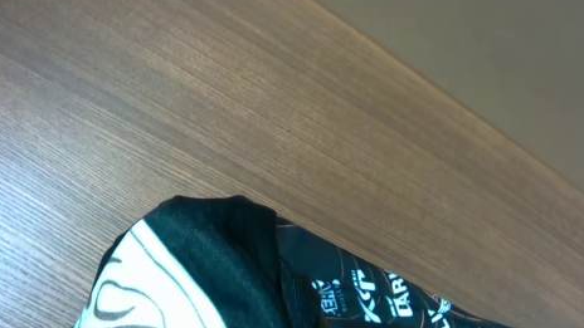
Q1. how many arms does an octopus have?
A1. eight arms

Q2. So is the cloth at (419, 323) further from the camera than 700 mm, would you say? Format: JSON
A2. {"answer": false}

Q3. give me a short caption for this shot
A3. dark printed fabric on wood grain

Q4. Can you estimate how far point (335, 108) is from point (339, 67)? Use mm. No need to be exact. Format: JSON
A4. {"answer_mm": 56}

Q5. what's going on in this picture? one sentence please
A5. a dark piece of fabric with white printed designs and lettering is lying along the bottom of a brown wood-grain surface, with a plain greyish area in the top right corner.

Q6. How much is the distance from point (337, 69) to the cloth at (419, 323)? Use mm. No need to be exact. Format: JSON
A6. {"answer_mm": 260}

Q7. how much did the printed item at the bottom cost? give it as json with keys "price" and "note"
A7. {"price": null, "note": "can't tell the price from a photo"}

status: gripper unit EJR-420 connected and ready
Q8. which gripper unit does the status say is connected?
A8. the connected gripper unit is EJR-420.

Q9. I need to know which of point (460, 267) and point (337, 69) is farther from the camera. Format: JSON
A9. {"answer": "point (337, 69)"}

